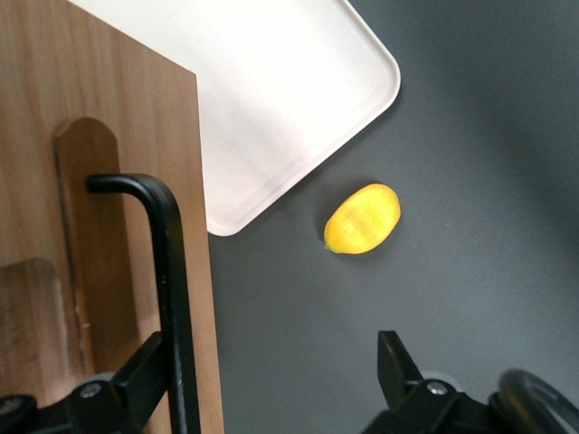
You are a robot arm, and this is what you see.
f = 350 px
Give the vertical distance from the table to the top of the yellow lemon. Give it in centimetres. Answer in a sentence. It reaches 4.0 cm.
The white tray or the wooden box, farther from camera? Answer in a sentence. The white tray sits farther back.
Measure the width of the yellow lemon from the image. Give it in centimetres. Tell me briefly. 5.3 cm, roughly.
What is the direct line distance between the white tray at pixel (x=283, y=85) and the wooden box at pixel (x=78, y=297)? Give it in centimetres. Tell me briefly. approx 30.3 cm
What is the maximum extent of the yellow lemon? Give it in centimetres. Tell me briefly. Somewhere around 8.4 cm.
